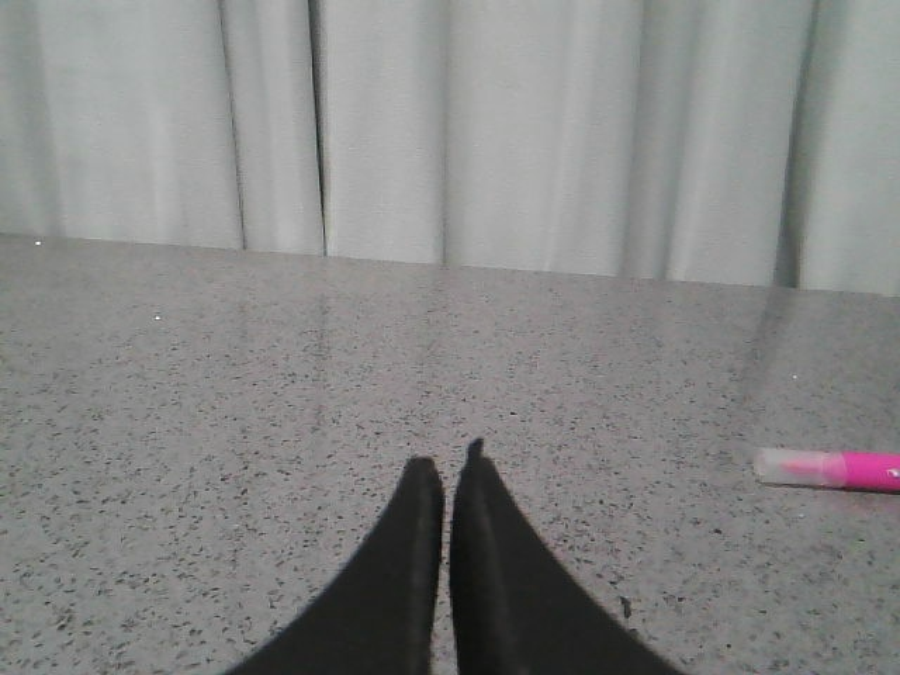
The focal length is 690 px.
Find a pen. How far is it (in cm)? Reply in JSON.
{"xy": [851, 470], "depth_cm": 31.1}
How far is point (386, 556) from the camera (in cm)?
8.1
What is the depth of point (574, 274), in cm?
60.4
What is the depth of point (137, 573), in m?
0.242
